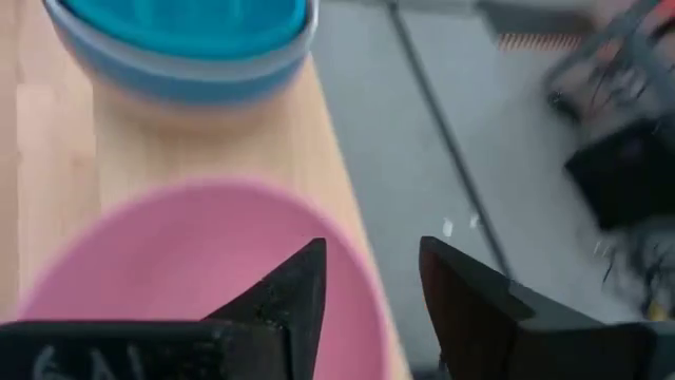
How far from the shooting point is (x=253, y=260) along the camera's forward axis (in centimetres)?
20.5

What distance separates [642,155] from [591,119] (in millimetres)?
653

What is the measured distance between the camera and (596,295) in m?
1.696

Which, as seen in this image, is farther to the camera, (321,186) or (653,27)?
(653,27)

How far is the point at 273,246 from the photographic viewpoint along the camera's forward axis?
0.662ft

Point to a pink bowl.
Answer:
(191,263)

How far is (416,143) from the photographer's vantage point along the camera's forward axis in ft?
5.724

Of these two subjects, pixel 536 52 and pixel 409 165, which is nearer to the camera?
pixel 409 165

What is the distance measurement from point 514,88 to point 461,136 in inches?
26.95

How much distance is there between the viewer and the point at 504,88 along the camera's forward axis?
216.7 centimetres

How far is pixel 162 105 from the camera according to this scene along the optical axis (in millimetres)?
215

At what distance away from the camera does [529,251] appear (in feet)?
5.508

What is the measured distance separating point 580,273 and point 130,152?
2.069 metres

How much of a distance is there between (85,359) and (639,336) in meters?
0.059

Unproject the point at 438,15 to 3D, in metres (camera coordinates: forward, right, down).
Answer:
(2.246, 0.660, -1.174)

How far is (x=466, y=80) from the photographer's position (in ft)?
6.799

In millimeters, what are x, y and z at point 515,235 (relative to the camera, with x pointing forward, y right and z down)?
(1692, 880, 216)

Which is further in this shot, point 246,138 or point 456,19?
point 456,19
